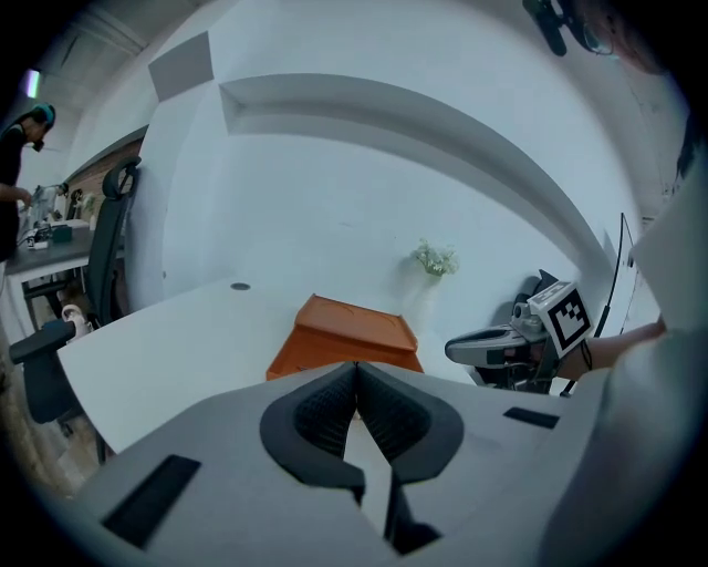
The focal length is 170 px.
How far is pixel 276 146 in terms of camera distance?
0.51 m

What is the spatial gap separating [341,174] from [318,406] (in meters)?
0.66

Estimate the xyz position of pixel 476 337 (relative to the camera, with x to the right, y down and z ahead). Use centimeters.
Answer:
(19.2, 8.6, 22.4)

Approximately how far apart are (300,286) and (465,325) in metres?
0.74

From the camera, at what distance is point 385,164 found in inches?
20.92

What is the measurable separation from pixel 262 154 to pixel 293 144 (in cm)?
13.3

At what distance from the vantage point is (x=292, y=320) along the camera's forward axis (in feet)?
1.45

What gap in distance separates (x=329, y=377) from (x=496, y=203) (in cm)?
87.1

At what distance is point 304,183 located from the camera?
548 millimetres

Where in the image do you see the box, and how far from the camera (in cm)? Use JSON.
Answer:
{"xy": [354, 333], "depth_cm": 32.4}

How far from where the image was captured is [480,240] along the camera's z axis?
58.9cm

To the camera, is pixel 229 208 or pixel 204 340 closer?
pixel 204 340

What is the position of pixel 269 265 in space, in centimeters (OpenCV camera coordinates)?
(-33.8, -7.1, 61.4)

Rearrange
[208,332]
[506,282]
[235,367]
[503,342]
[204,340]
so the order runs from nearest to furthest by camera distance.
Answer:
1. [503,342]
2. [235,367]
3. [204,340]
4. [208,332]
5. [506,282]

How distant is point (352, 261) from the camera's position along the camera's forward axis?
24.11 inches

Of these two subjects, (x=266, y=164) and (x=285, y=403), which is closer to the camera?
(x=285, y=403)

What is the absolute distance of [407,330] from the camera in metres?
0.38

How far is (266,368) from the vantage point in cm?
25.8
